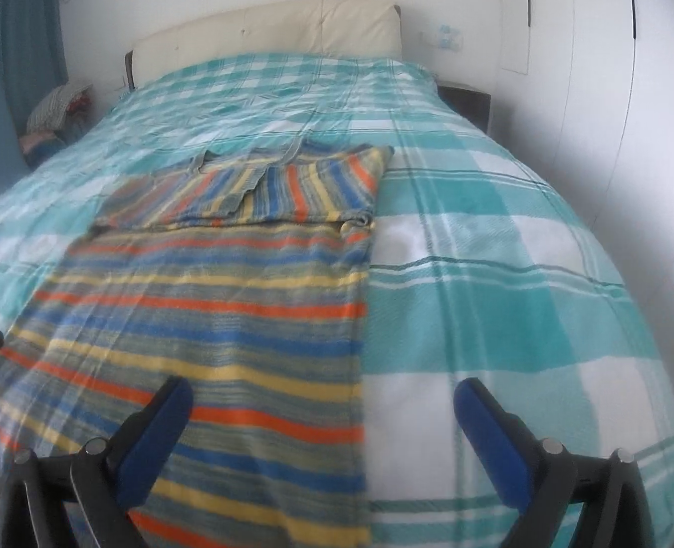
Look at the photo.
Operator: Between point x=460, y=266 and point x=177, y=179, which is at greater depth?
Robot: Point x=177, y=179
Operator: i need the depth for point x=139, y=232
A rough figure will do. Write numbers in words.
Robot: Twelve inches
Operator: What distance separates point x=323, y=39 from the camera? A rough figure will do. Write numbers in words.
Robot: Fifty inches
